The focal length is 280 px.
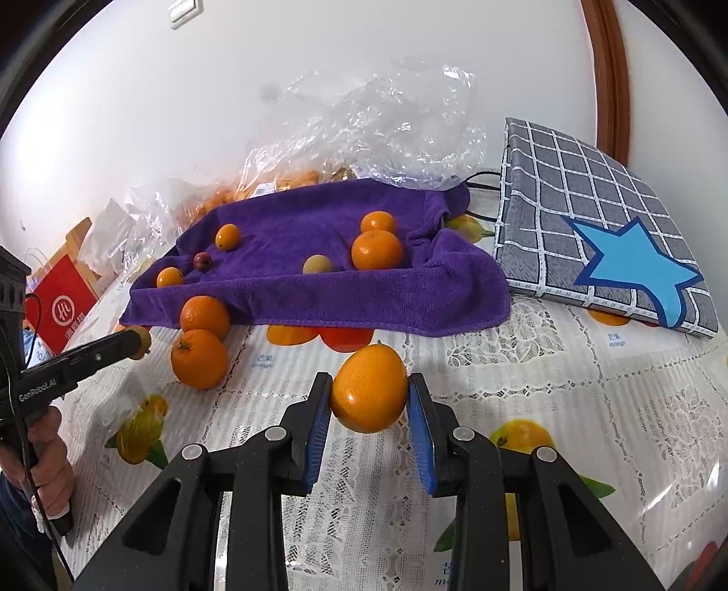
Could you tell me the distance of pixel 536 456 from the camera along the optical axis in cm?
6.4

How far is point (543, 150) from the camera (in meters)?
0.268

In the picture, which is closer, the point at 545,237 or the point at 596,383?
the point at 596,383

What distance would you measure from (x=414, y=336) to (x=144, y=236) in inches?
19.26

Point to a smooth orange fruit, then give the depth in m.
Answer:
(369,394), 0.104 m

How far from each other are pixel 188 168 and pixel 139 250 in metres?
0.271

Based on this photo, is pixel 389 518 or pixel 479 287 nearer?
pixel 389 518

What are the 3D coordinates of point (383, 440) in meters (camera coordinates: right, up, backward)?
(0.007, -0.066, -0.130)

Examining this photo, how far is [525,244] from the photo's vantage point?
19.7 cm

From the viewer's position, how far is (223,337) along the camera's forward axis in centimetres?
19.6

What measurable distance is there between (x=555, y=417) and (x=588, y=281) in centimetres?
10.1

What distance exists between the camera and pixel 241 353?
7.54 inches

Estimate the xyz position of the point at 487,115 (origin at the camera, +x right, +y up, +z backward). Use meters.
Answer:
(0.211, 0.349, -0.381)

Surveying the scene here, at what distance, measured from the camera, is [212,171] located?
502 mm

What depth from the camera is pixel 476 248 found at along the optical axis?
181 mm

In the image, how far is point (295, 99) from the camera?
34.6cm

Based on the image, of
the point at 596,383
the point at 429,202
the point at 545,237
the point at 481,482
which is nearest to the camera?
the point at 481,482

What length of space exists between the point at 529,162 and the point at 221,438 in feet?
1.285

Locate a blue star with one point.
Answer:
(641, 259)
